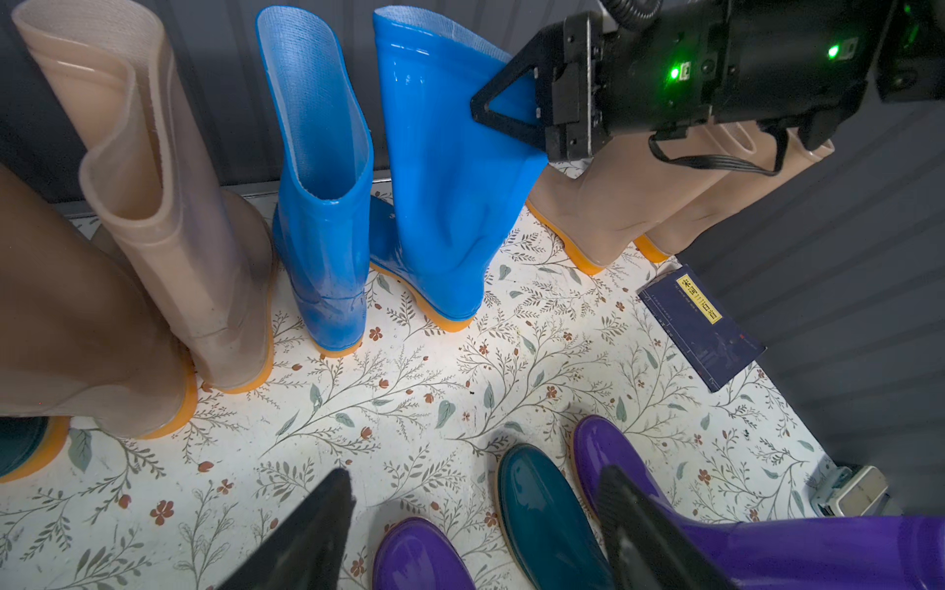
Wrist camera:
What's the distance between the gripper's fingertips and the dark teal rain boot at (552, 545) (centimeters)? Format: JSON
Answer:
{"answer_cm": 28.5}
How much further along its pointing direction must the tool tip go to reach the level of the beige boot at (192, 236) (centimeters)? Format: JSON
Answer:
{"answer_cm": 9.3}
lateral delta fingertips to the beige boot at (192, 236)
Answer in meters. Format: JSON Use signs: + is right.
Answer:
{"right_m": -0.136}
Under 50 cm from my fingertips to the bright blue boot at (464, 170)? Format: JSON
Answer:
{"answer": true}
